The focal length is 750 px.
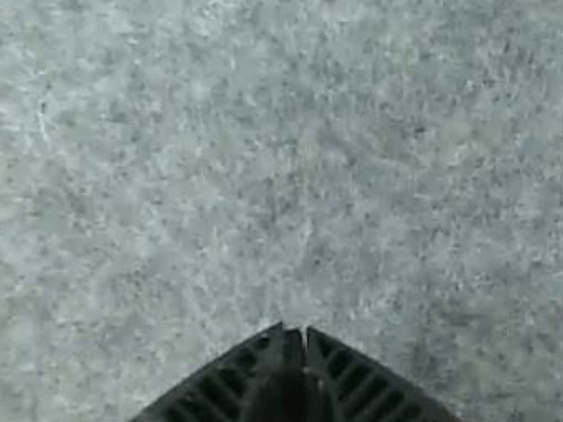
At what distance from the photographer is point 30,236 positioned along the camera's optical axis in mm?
148

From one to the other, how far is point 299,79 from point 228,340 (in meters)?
0.053

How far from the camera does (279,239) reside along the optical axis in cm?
14.8

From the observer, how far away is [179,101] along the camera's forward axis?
0.486ft

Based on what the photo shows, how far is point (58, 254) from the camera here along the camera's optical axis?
14.8 centimetres

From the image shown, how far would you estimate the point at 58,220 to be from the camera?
0.484 ft

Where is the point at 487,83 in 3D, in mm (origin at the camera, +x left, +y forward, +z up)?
(-41, 149, 26)

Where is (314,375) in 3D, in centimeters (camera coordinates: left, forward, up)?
(-0.5, 11.8, -2.6)

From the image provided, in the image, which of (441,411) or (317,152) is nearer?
(441,411)

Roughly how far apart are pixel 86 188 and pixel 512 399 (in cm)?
9.3

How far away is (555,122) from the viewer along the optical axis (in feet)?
0.489

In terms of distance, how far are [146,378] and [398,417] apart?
59 mm

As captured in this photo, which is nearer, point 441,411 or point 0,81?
point 441,411

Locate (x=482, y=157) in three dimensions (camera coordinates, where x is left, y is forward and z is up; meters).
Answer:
(-0.041, 0.149, 0.011)

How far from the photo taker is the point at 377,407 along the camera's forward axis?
0.107 meters

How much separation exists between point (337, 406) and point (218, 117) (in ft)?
0.210

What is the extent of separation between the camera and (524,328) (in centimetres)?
14.7

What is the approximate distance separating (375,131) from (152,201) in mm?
46

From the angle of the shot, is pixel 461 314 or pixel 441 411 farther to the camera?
pixel 461 314

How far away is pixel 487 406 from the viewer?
0.146 meters

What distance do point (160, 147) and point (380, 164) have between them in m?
0.043
